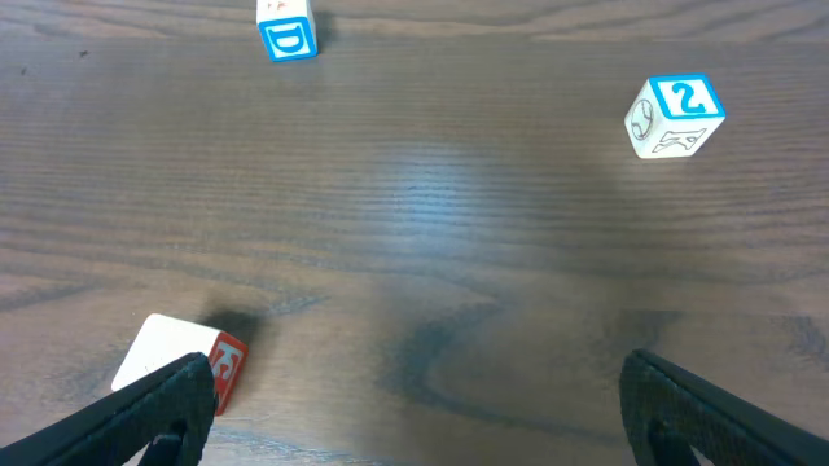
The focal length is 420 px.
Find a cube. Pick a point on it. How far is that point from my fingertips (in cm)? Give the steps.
Where the fingertips would meet: pixel (409, 385), depth ≈ 9.5 cm
Cube: pixel (675, 117), depth ≈ 19.9 cm
Ahead = object depth − fingertip depth = 19.9 − 9.5 = 10.4 cm
Right of the fingertips ≈ 12.7 cm
Down from the fingertips ≈ -8.9 cm
Distance = √(ahead² + right² + down²) = √(10.4² + 12.7² + (-8.9)²) = 18.7 cm
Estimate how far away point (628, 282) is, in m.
0.192
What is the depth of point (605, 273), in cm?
19.5
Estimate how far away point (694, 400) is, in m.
0.070
